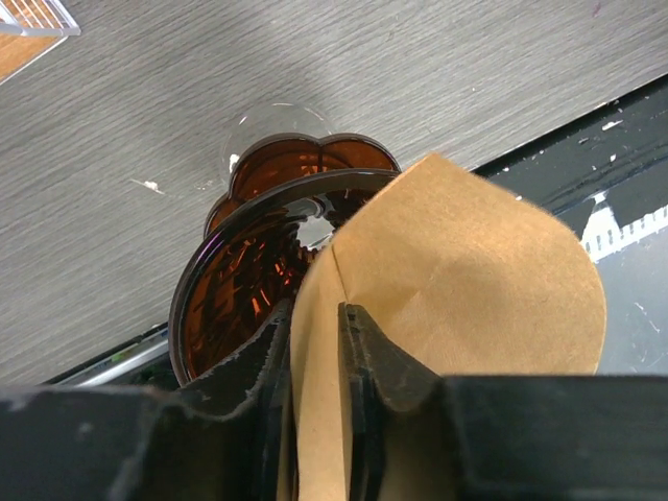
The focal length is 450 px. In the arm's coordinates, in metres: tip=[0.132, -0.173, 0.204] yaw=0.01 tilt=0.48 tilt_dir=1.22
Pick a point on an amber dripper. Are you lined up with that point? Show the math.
Amber dripper: at (244, 277)
Spot straight below the gripper: (322, 307)
Error right in the picture ≈ -0.024 m
Error up in the picture ≈ 0.005 m
Picture right, in the arm's axes = (cos(yaw), sin(yaw)) = (cos(0.01), sin(0.01)) = (1.000, 0.010)
Picture up, in the arm's axes = (-sin(yaw), cos(yaw)) = (-0.010, 1.000)
Move = error right * picture right + error up * picture up = -0.024 * (1.000, 0.010) + 0.005 * (-0.010, 1.000) = (-0.024, 0.005) m
New position = tip + move = (0.132, -0.173) + (-0.024, 0.005) = (0.108, -0.168) m
Distance to move = sqrt((-0.024)^2 + 0.005^2) = 0.025 m
Lined up (within 0.02 m)? 0.025 >= 0.02, so no
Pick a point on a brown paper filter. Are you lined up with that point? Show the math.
Brown paper filter: at (466, 268)
Spot straight below the gripper: (322, 307)
Error right in the picture ≈ 0.043 m
Error up in the picture ≈ 0.017 m
Picture right, in the arm's axes = (cos(yaw), sin(yaw)) = (cos(0.01), sin(0.01)) = (1.000, 0.010)
Picture up, in the arm's axes = (-sin(yaw), cos(yaw)) = (-0.010, 1.000)
Move = error right * picture right + error up * picture up = 0.043 * (1.000, 0.010) + 0.017 * (-0.010, 1.000) = (0.043, 0.017) m
New position = tip + move = (0.132, -0.173) + (0.043, 0.017) = (0.175, -0.156) m
Distance to move = sqrt(0.043^2 + 0.017^2) = 0.046 m
Lined up (within 0.02 m)? 0.046 >= 0.02, so no
